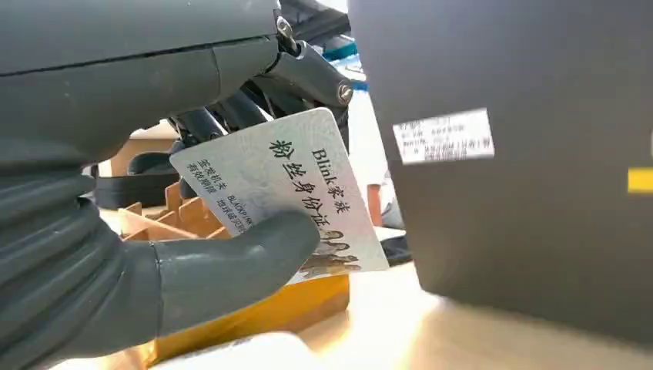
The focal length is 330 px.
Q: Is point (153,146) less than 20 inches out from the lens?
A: no
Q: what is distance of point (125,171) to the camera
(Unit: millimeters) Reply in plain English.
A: Looking through the camera, point (125,171) is about 1045 millimeters away.
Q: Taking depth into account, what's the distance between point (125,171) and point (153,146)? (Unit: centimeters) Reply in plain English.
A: Point (125,171) and point (153,146) sit about 11.5 centimeters from each other.
